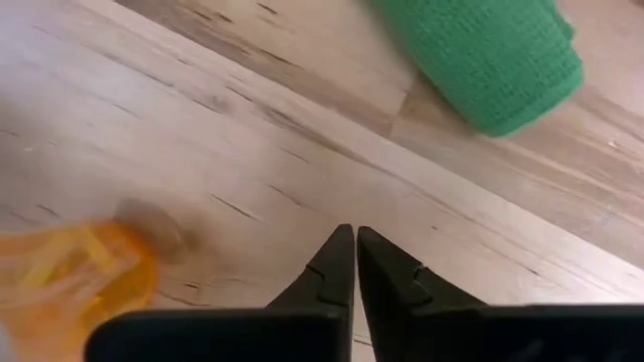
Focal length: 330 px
Reading the picture downward from its upper edge, which comes last, the bottle at pixel <69, 272> or the green roll at pixel <483, 50>?
[a] the green roll
[b] the bottle
b
If a person has spotted the bottle at pixel <69, 272>, is looking rightward in the picture the right advice for finding the green roll at pixel <483, 50>?
[a] no
[b] yes
b
To swap the places of the bottle at pixel <69, 272> and the green roll at pixel <483, 50>, which way in the image must the green roll at pixel <483, 50> move, right or left?
[a] left
[b] right
a
In a top-to-bottom list of what's in the photo, would the bottle at pixel <69, 272> be placed ahead of the green roll at pixel <483, 50>?
[a] no
[b] yes
a
